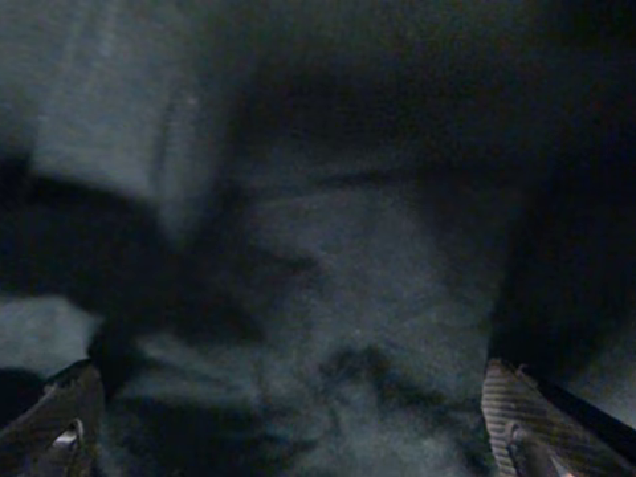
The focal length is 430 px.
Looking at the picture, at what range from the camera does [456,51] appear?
0.305 ft

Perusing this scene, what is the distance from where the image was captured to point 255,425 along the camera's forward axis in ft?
0.411

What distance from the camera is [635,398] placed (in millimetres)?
113

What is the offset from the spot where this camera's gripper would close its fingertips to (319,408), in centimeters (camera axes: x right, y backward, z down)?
(0.7, -2.8, 1.4)

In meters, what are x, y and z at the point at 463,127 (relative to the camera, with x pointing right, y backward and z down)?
(0.032, -0.097, -0.025)

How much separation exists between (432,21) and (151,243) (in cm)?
8.3

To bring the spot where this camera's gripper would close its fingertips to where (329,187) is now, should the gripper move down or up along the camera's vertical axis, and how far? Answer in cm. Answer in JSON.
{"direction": "up", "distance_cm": 4.7}

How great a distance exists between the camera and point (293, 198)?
10.6 centimetres

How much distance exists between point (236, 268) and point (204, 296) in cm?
1.1

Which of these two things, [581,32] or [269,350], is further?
[269,350]

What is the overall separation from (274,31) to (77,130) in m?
0.053

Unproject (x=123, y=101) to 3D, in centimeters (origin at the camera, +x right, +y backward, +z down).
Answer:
(-4.6, -9.8, -3.2)

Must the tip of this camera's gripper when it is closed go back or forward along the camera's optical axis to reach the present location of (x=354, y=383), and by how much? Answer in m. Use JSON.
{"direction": "forward", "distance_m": 0.024}

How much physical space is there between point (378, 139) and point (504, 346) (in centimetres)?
6.2

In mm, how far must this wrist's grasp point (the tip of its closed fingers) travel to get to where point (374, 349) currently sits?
30

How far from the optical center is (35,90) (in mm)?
98

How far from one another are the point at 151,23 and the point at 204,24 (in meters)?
0.012

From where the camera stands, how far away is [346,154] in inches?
4.00

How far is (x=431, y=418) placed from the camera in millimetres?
119

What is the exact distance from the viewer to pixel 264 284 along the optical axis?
0.112 meters

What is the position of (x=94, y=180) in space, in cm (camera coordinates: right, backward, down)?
(-5.6, -10.4, -1.4)

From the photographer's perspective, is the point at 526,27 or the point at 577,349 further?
the point at 577,349

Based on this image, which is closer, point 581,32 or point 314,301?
point 581,32

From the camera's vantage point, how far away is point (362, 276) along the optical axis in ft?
0.362

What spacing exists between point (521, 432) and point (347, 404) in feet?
0.161
